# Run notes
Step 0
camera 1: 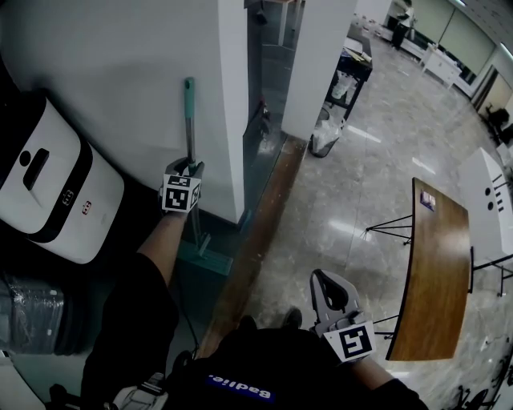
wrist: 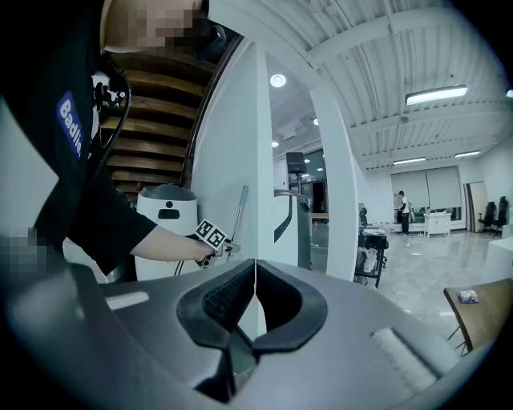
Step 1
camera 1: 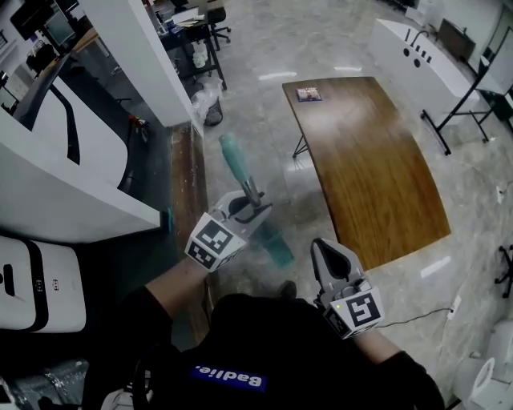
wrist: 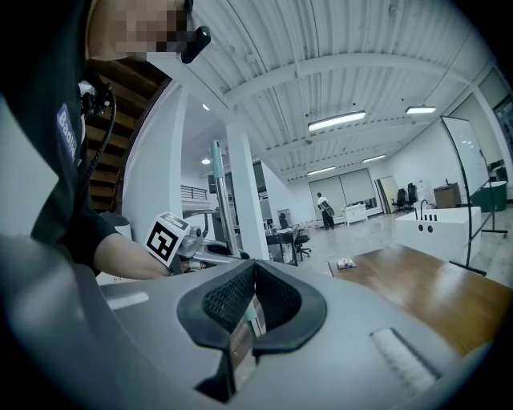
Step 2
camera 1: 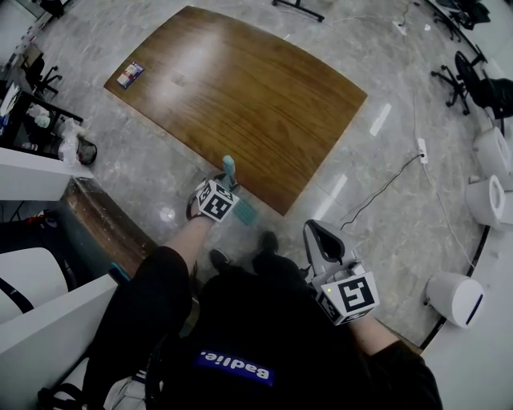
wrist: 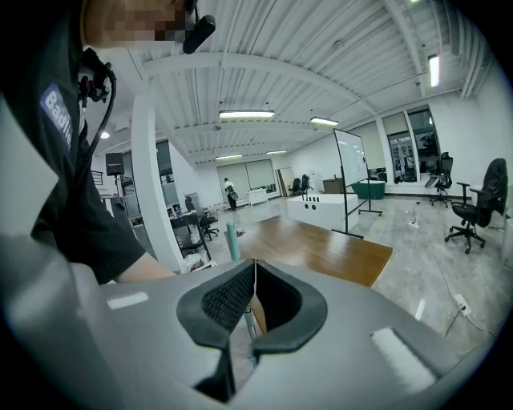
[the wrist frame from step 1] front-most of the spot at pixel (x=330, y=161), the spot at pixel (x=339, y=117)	The spot at pixel (x=339, y=117).
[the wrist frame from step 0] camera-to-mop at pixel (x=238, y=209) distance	0.527 metres.
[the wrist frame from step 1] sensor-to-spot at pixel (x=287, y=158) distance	3.797 metres.
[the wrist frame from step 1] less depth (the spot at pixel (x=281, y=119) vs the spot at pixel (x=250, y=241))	The spot at pixel (x=250, y=241).
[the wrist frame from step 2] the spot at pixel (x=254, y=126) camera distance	3.080 metres.
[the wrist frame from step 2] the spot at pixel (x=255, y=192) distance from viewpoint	5.115 metres.
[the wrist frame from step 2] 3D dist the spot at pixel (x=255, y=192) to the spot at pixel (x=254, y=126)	2.687 metres.
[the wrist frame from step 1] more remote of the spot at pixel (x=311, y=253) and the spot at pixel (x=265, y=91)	The spot at pixel (x=311, y=253).
